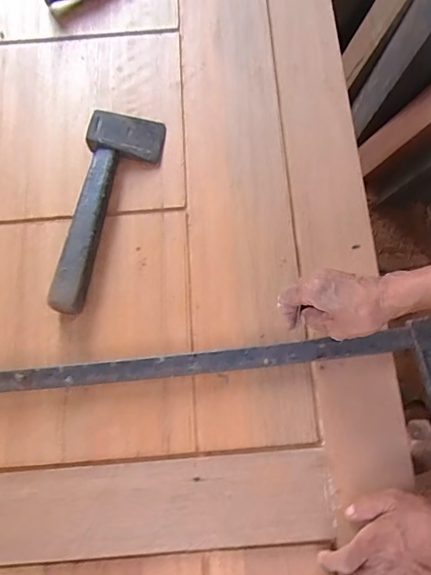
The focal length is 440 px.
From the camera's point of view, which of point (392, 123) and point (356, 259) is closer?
point (356, 259)

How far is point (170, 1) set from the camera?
80.0 centimetres

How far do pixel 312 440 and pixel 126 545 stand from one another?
25.7 centimetres

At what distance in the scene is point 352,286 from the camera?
467 millimetres

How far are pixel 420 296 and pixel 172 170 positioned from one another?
425mm

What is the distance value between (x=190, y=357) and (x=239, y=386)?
0.075m

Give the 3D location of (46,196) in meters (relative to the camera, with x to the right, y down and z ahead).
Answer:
(-0.252, -0.134, 0.697)

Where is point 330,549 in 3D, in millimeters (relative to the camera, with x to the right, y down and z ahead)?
(135, 309, 483)

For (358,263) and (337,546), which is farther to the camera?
(358,263)

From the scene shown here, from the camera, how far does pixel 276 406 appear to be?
55.6 centimetres

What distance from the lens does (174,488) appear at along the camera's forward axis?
52.2 centimetres

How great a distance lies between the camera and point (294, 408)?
1.813ft

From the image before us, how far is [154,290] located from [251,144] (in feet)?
0.923

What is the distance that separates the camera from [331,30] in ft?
2.461

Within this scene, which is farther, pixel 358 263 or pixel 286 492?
pixel 358 263

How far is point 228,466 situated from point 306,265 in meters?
0.294

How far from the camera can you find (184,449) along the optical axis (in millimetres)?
547

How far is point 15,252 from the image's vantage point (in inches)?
26.25

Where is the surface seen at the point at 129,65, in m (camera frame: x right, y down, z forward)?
(-0.138, -0.361, 0.768)

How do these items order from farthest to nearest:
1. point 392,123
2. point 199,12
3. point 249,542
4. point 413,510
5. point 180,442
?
point 392,123, point 199,12, point 180,442, point 249,542, point 413,510

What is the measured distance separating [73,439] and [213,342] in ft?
0.722

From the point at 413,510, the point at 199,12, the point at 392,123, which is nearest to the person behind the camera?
the point at 413,510

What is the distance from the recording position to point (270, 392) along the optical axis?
563 mm
